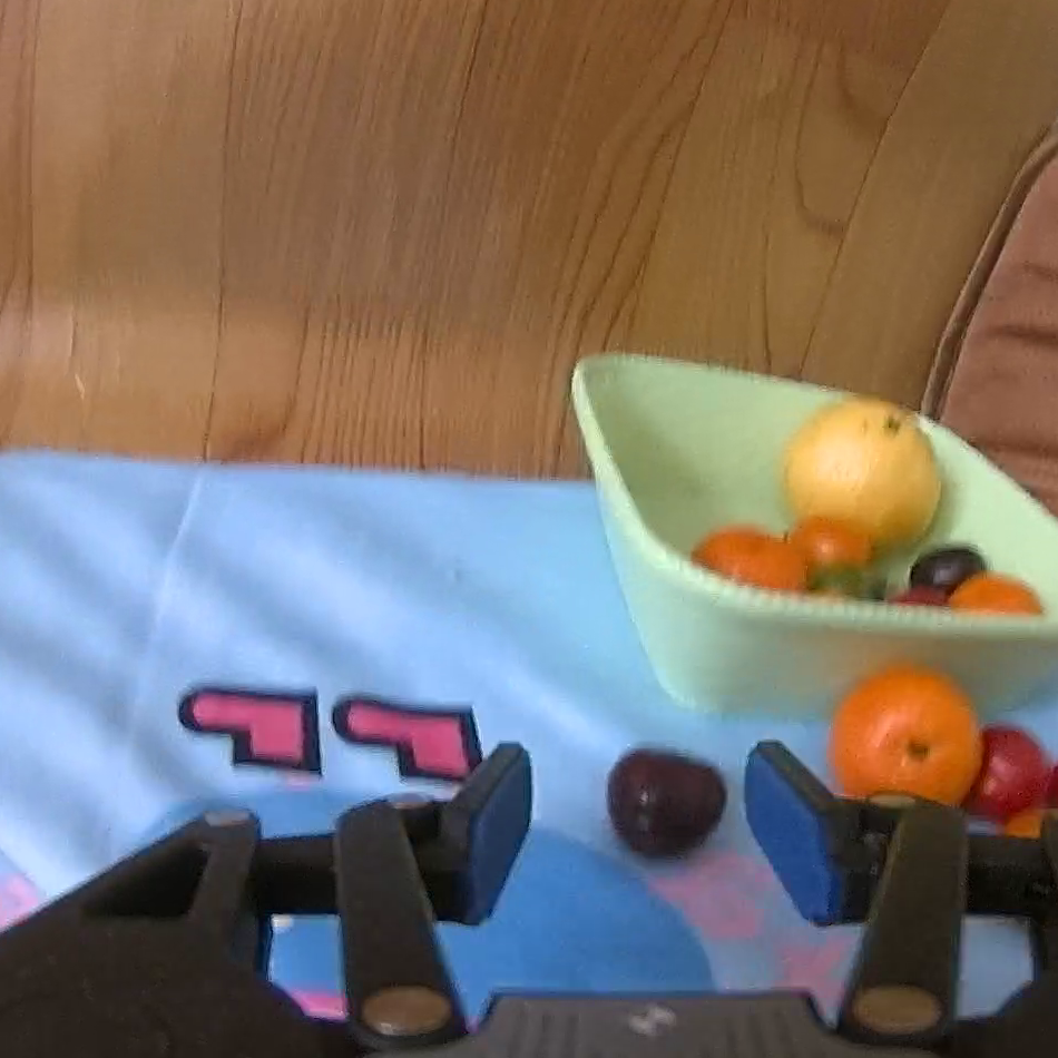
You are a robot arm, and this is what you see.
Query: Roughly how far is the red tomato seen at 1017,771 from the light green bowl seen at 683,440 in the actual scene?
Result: ~18.9 cm
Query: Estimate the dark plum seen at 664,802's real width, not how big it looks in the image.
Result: Around 2.7 cm across.
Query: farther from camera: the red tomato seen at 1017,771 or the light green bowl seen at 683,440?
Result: The light green bowl is deeper.
